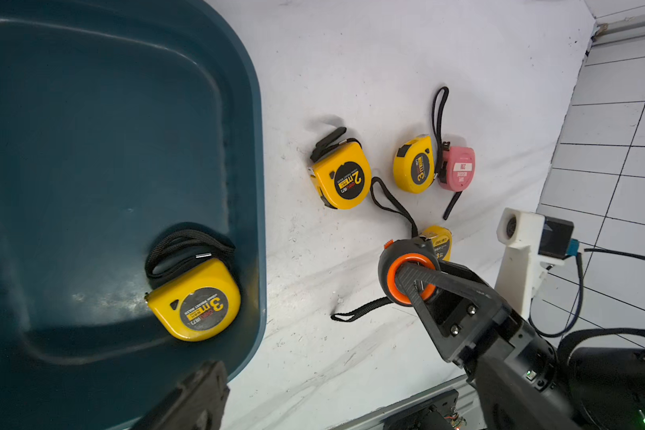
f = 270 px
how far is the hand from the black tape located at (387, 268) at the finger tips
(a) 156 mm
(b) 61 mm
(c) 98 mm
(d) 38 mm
a
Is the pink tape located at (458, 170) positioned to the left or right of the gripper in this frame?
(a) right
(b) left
a
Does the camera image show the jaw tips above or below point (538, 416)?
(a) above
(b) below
a
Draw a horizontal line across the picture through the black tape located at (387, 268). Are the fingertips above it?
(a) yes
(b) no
b
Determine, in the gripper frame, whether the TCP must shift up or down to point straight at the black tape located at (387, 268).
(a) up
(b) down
b
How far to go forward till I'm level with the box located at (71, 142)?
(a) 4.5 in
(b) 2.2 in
a
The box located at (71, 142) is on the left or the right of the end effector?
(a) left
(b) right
a
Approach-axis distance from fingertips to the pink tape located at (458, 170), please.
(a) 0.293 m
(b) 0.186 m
a
